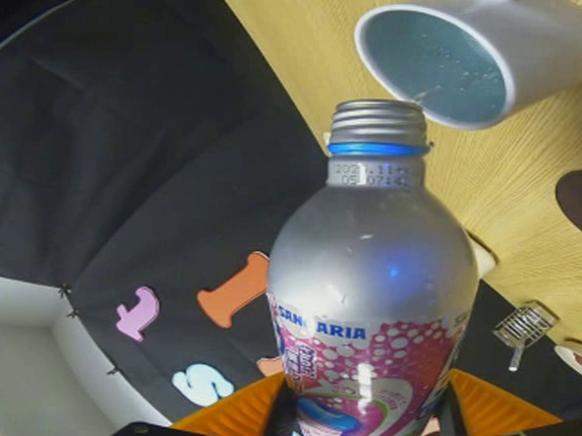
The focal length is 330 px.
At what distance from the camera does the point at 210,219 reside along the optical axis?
0.896 m

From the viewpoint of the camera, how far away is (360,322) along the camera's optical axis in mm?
75

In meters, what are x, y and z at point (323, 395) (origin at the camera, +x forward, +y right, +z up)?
(0.091, 0.008, -0.064)

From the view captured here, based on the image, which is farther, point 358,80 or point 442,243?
point 358,80

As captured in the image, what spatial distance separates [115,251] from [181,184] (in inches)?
12.78

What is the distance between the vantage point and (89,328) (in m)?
1.026

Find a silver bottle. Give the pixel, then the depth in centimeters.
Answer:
(371, 273), 7.5 centimeters

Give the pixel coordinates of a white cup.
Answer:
[483,46]

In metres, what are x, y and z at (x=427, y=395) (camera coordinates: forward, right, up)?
(0.088, 0.043, -0.067)

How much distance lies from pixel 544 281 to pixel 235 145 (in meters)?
0.806

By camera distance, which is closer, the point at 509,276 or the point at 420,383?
the point at 420,383

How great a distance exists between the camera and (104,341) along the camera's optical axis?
100.3 centimetres

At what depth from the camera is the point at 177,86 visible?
0.704 m

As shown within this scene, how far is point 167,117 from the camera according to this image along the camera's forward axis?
0.756m

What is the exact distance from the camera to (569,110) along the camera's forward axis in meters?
0.142

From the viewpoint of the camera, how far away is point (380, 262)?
0.075 m

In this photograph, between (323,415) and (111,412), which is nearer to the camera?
(323,415)

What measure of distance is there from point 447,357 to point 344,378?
0.033 m

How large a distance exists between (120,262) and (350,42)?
0.947m
